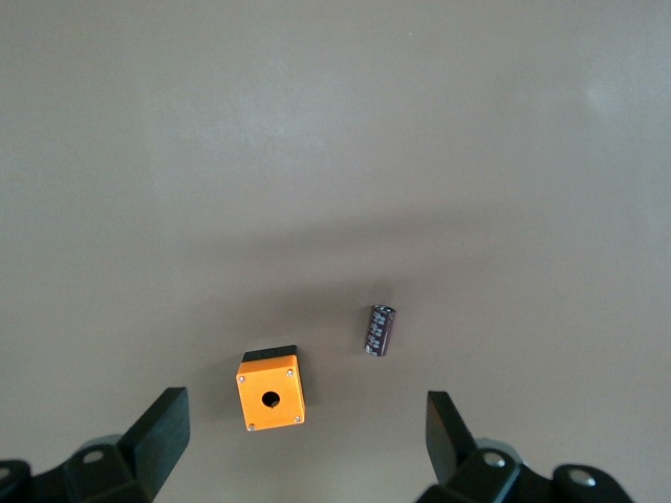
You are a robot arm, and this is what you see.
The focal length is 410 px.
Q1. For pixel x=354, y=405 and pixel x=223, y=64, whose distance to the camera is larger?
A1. Pixel x=354, y=405

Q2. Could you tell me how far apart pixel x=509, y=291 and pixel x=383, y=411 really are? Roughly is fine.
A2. About 10 in

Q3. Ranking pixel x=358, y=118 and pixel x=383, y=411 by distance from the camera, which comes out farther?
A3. Pixel x=383, y=411

